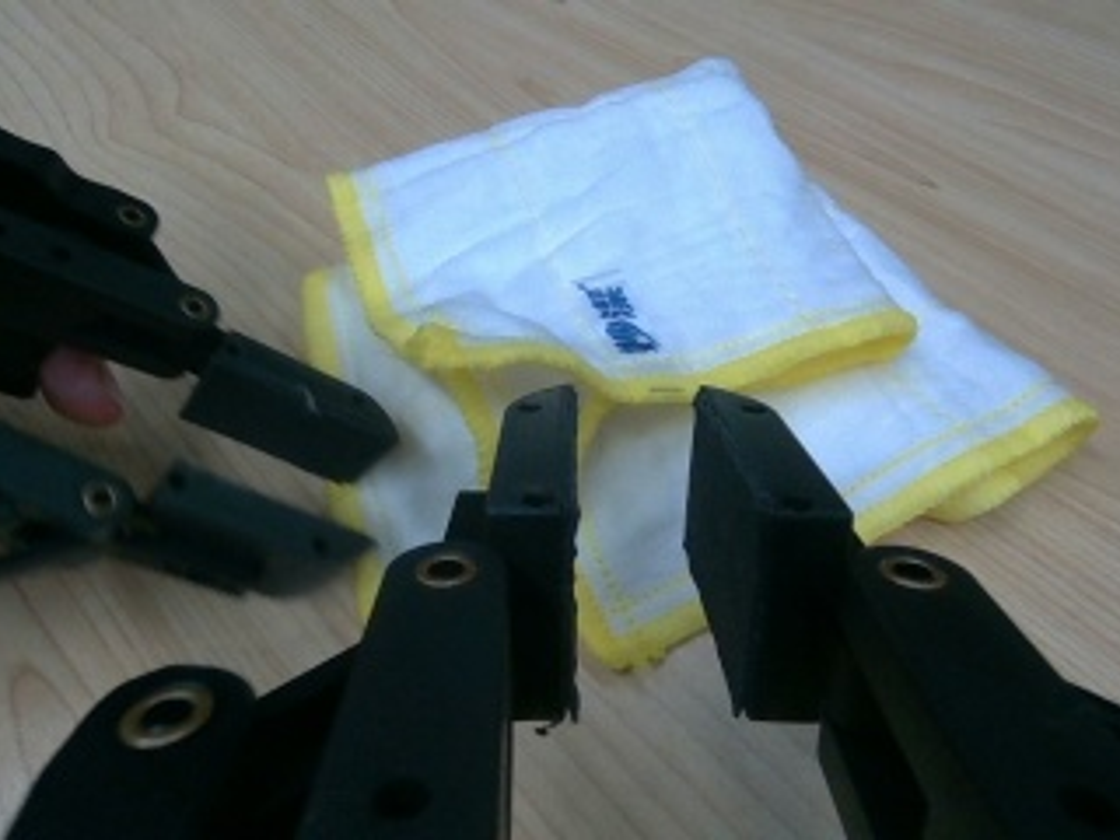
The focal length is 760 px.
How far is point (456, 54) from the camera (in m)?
0.304
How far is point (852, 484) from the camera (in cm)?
16.8
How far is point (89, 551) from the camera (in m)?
0.129
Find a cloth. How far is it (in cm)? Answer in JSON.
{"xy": [603, 243], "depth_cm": 18.5}
